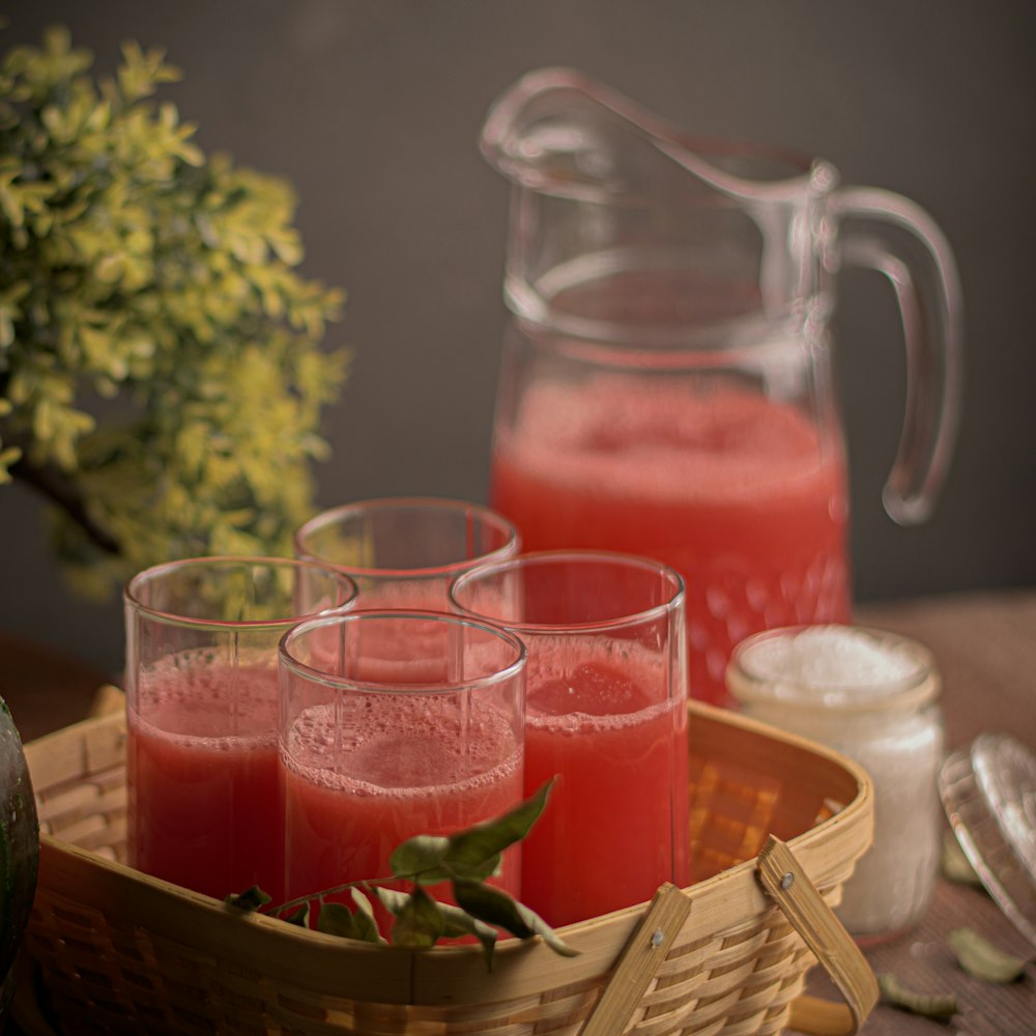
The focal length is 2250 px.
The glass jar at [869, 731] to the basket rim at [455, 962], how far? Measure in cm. 22.5 centimeters.
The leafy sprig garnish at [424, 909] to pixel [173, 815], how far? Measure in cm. 10.3 centimeters.
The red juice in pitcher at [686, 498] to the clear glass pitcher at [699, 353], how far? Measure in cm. 5.5 centimeters.
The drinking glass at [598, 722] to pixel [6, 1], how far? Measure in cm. 51.5 centimeters.
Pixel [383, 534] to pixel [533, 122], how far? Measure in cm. 21.0 centimeters.
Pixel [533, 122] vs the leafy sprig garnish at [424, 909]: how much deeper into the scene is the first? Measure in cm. 30.3 centimeters.
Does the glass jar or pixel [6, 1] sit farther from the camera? Pixel [6, 1].
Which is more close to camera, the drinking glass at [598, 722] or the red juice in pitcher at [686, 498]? The drinking glass.
